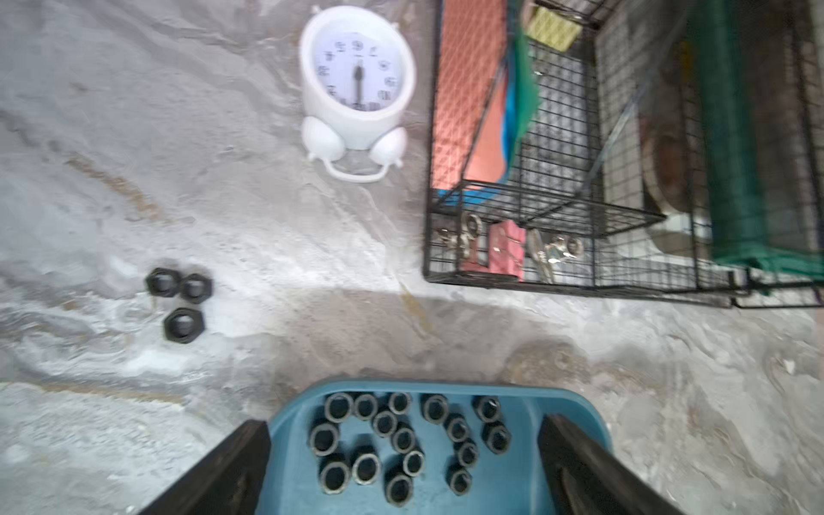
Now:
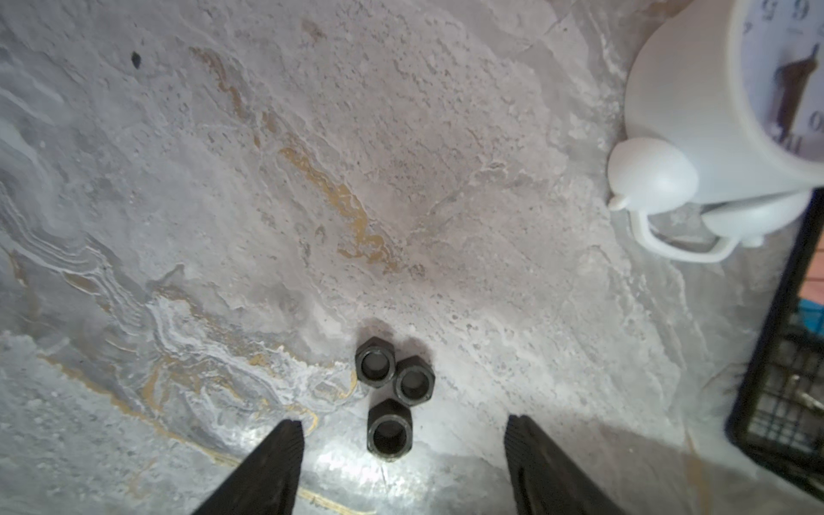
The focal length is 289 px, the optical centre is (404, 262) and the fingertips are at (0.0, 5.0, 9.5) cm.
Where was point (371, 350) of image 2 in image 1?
[157, 276]
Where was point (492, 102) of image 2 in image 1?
[217, 113]
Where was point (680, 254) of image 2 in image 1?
[358, 178]
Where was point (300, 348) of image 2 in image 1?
[106, 289]
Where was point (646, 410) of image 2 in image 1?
[370, 274]
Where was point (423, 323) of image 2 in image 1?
[200, 253]
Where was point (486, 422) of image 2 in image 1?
[262, 307]
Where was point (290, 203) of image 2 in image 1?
[79, 194]
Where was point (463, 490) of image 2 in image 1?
[257, 358]
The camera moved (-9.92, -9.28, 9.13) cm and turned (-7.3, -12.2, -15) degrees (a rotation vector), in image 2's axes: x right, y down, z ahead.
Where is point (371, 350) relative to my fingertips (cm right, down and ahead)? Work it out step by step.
In image 1: (157, 276)
Lens distortion: small
Corrected for the turn = (157, 276) rotated by (7.3, 12.2, 15) degrees = (254, 191)
Shift in y = 191 - 350 = -159 px
Pixels from centre = 191 - 262 = -71 px
Depth = (focal length · move down - pixels from centre · move ahead) / shift = (289 · (-9.28) - (-71) · 9.13) / (-159) = (-2681.92 - (-648.23)) / (-159) = -2033.69 / (-159) = 12.8 cm
Right of the camera ≈ -1.5 cm
Down from the camera ≈ 3.6 cm
Offset = (right, down, depth) - fingertips = (-1.5, 3.6, 12.8) - (0.0, 5.0, 9.5) = (-1.5, -1.4, 3.3) cm
If I closed now, would that point be between the fingertips? no
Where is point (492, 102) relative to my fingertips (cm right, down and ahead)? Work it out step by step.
In image 1: (217, 113)
Lens distortion: small
Corrected for the turn = (217, 113) rotated by (7.3, 12.2, 15) degrees = (330, 44)
Shift in x = 330 - 492 = -162 px
Pixels from centre = 330 - 404 = -74 px
Depth = (focal length · move right - pixels from centre · move ahead) / shift = (289 · (-9.92) - (-74) · 9.13) / (-162) = (-2866.88 - (-675.62)) / (-162) = -2191.26 / (-162) = 13.5 cm
Right of the camera ≈ 4.1 cm
Down from the camera ≈ -7.1 cm
Offset = (right, down, depth) - fingertips = (4.1, -7.1, 13.5) - (0.0, 5.0, 9.5) = (4.1, -12.1, 4.0) cm
If I closed now, would that point be between the fingertips? no
